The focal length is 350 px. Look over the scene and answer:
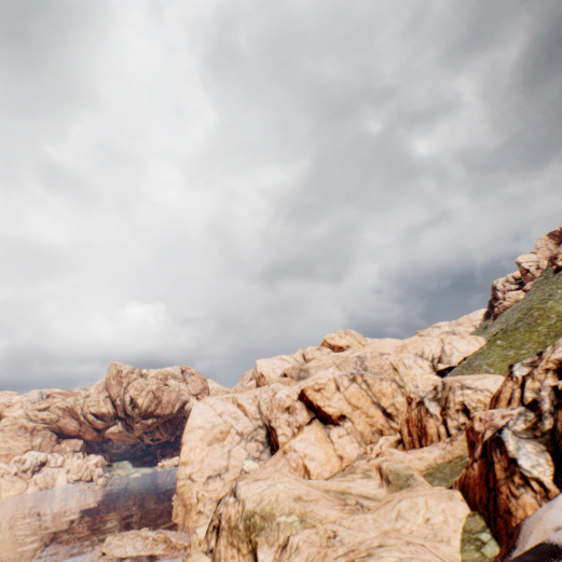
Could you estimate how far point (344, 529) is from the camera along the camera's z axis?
18339mm

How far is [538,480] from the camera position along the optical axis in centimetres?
1461

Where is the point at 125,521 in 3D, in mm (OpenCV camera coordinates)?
(-28442, 43939, 61919)

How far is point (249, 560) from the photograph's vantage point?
23.4 metres

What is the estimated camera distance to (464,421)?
40133mm

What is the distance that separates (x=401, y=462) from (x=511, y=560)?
36181 mm

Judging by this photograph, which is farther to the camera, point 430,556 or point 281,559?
point 281,559

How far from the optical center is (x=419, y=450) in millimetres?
42010

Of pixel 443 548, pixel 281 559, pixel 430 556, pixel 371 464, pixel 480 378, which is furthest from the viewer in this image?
pixel 480 378

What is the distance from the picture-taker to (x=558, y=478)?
14196 millimetres

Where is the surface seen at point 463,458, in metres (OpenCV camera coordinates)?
(16.22, 16.14, 32.74)

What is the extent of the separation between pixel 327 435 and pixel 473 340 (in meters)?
42.4

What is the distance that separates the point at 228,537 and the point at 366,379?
43.9 meters

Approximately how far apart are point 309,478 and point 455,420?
2487 cm

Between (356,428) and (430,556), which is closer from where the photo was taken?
(430,556)

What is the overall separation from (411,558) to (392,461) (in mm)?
20907

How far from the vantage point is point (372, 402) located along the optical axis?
206 ft

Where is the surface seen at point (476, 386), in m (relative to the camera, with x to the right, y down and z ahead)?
(21.94, 12.15, 41.21)

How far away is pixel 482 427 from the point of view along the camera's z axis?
75.4 ft

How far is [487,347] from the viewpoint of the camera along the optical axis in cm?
7037

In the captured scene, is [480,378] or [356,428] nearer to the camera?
[480,378]

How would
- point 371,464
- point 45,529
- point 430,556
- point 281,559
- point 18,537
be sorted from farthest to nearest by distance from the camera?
1. point 45,529
2. point 18,537
3. point 371,464
4. point 281,559
5. point 430,556

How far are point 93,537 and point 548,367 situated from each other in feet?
217
